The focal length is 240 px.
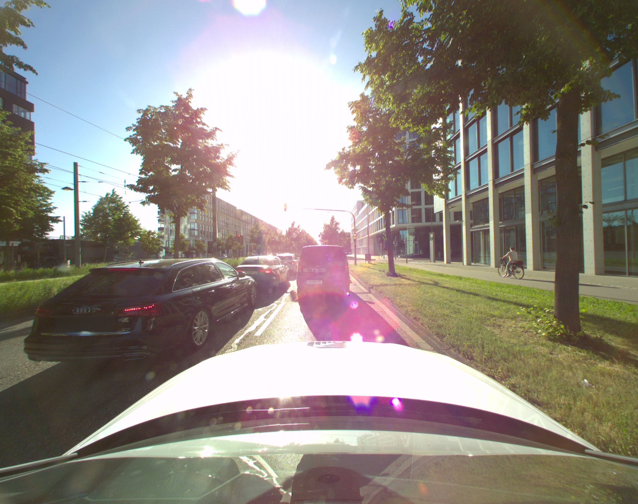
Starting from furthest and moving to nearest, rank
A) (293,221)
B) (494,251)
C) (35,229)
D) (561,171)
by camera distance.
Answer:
(293,221)
(35,229)
(494,251)
(561,171)

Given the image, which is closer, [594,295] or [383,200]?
[594,295]

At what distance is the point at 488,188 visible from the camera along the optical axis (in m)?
21.4

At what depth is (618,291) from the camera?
27.1ft

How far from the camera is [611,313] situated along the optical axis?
5.21 m

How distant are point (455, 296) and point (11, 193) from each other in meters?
24.1

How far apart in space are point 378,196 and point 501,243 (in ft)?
46.7

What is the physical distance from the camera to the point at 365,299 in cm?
782

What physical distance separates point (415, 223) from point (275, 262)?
43.6 metres

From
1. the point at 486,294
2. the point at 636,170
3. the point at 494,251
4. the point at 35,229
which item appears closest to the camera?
the point at 486,294

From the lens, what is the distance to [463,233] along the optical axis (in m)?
24.6

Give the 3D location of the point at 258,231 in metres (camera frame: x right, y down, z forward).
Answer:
(-19.04, -5.64, 70.35)

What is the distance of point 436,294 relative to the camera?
774cm

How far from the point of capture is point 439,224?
47.4 metres

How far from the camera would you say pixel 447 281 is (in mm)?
10794

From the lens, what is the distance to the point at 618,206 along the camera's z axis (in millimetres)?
13244

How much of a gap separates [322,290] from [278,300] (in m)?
1.45

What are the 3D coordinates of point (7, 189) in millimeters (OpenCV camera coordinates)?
(-19163, -3665, 14486)

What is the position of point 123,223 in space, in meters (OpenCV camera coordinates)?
(-19.61, -2.61, 23.38)

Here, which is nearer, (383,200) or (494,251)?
(383,200)

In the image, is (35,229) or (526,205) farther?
(35,229)

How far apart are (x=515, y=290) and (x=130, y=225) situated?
30.4 m

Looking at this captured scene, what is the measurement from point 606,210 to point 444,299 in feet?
49.5
